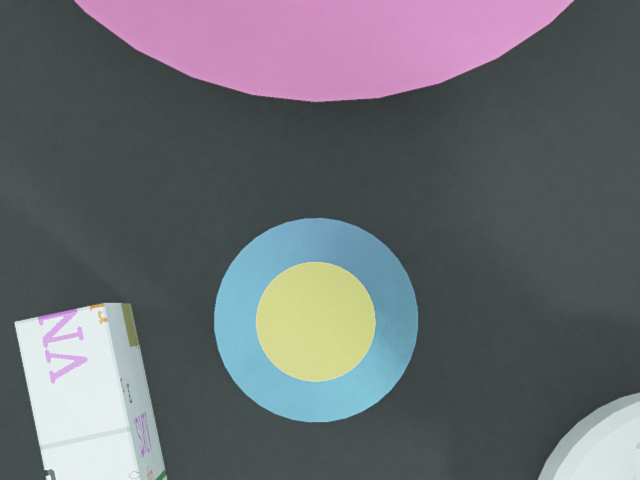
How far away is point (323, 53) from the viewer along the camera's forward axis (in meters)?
0.540

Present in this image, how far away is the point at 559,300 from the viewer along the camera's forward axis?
555 millimetres

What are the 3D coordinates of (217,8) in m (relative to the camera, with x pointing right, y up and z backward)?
(-0.034, 0.077, -0.545)

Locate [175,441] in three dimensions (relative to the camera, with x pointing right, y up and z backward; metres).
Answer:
(-0.049, -0.068, -0.553)

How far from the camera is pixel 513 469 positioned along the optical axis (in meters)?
0.553

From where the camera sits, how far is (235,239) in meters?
0.556

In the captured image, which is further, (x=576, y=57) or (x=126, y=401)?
(x=576, y=57)

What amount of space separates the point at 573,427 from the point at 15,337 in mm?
191

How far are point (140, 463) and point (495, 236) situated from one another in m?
0.147

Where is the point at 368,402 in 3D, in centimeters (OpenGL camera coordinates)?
(1.3, -4.5, -45.0)

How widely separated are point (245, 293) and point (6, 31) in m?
0.171

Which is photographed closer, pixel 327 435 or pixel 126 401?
pixel 126 401

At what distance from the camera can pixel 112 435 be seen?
1.586 feet

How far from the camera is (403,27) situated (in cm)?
54.3

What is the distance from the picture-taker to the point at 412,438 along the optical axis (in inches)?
21.77

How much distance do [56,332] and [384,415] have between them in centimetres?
12.5

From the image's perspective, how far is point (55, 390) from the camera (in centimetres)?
48.4

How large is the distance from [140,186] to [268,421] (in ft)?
0.298

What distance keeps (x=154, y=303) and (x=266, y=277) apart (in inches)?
5.06

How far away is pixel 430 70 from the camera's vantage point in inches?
21.03

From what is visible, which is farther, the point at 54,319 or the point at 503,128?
the point at 503,128
